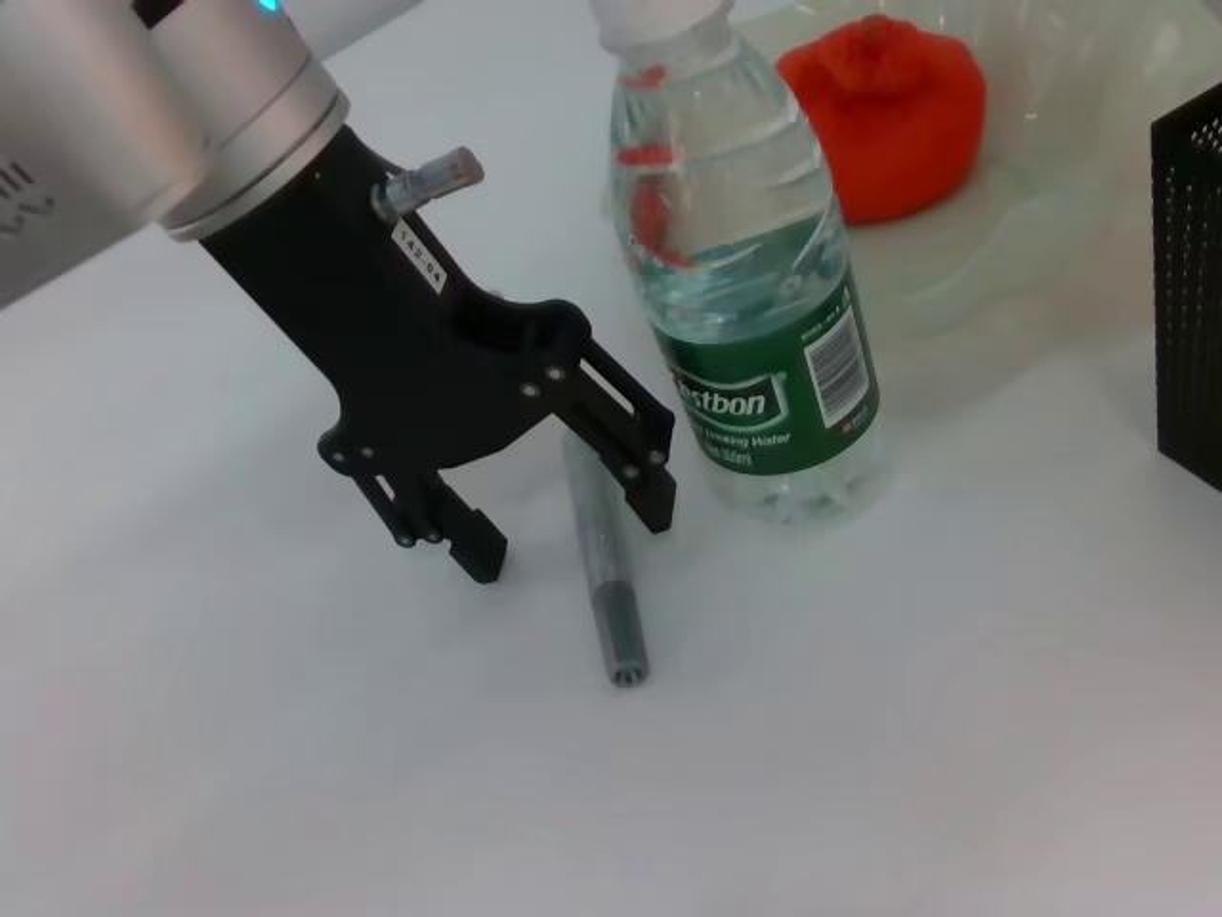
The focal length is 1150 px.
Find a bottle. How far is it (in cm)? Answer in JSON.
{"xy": [722, 199], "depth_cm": 27.7}
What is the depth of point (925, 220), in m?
0.43
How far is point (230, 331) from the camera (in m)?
0.55
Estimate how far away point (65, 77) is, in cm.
20.5
